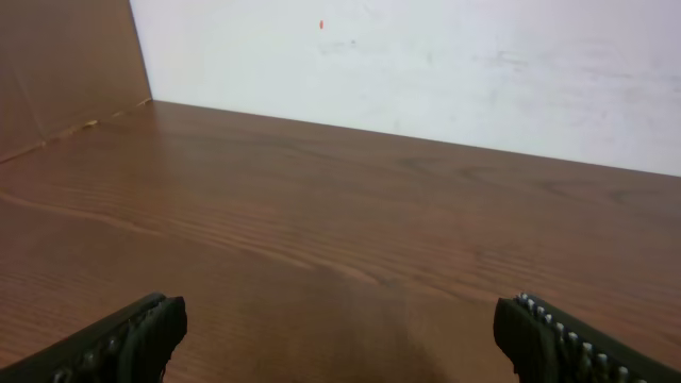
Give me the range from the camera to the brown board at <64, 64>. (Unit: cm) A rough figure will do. 51 cm.
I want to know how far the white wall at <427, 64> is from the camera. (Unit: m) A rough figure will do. 0.53 m.
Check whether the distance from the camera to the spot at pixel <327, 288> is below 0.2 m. No.
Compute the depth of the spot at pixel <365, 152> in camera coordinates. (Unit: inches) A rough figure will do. 21 in.
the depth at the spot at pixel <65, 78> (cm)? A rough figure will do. 52 cm.
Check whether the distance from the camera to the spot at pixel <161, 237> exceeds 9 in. Yes.
